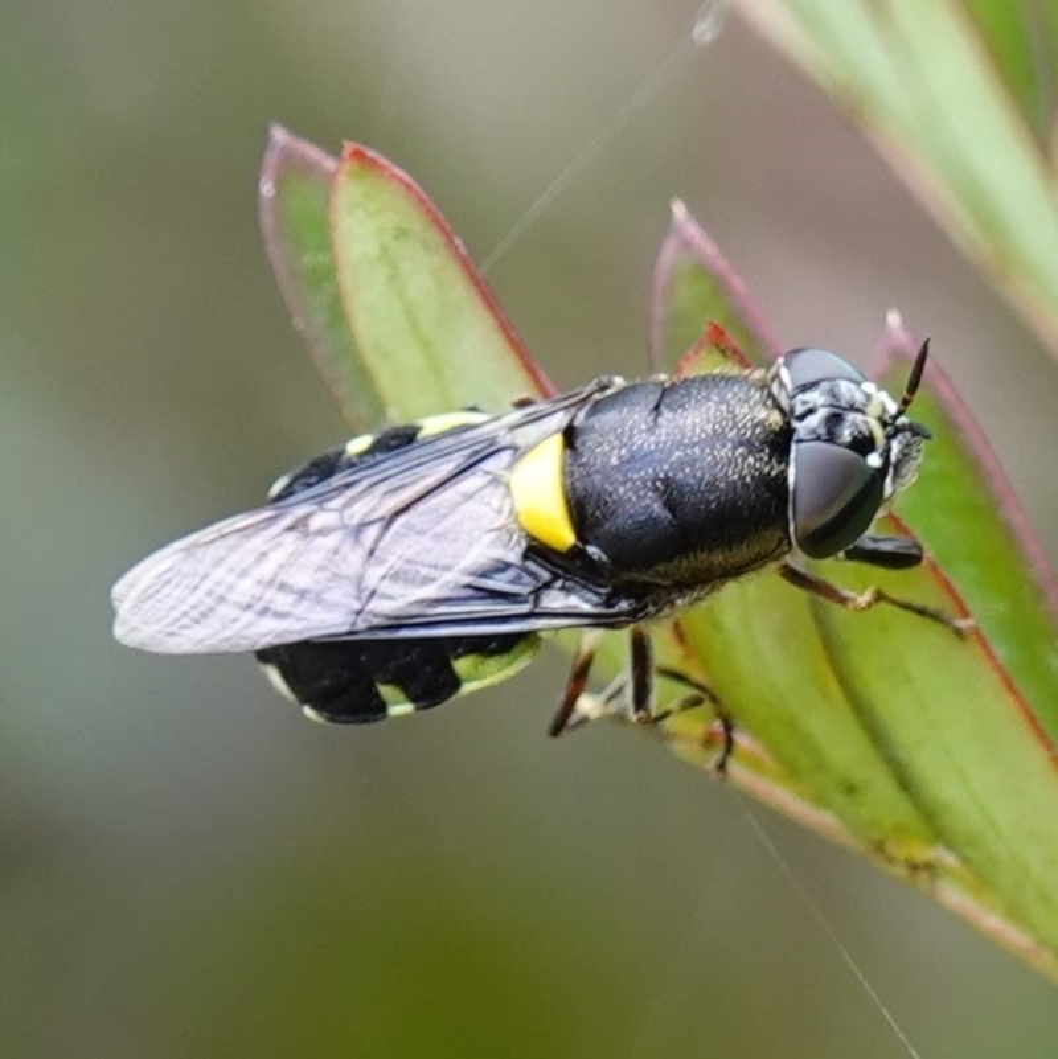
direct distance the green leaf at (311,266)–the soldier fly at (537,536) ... 0.9 centimetres
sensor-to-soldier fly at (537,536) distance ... 3.7 centimetres
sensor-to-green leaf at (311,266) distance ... 2.9 centimetres
